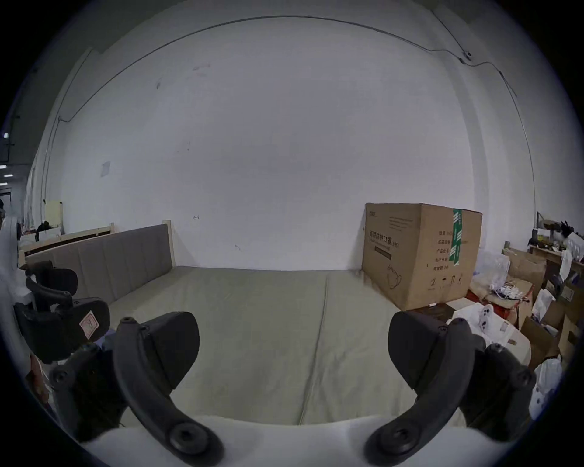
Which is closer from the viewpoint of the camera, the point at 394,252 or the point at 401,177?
the point at 394,252

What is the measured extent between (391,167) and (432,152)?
1.640ft

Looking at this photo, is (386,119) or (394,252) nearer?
(394,252)

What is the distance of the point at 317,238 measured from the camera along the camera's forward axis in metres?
1.220

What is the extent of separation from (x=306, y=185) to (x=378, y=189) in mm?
545

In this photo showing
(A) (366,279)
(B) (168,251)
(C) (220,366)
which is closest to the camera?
(C) (220,366)

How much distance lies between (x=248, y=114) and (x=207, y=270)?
121.0 centimetres

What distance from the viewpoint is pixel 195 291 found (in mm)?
841

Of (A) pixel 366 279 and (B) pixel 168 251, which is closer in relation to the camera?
(A) pixel 366 279

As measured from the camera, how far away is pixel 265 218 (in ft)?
3.921

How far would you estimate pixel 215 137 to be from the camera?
1.096 meters

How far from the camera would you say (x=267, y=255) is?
123.6 centimetres

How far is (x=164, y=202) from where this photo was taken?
3.839 feet

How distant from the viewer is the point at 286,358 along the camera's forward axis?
44.6 cm

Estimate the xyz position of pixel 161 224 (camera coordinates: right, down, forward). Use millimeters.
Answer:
(-1004, -71, 1083)

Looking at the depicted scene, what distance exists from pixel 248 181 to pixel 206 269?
2.407 ft

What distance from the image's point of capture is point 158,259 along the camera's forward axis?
1.003 m

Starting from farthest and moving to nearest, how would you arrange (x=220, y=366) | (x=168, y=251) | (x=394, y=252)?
(x=168, y=251) → (x=394, y=252) → (x=220, y=366)

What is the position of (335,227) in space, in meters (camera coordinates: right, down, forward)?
(0.314, -0.045, 1.208)

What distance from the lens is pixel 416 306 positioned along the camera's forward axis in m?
0.645

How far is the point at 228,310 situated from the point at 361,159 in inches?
49.46

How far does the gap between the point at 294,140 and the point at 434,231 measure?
3.370 ft

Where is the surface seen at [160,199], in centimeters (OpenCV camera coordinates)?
(-110.5, -28.8, 116.6)
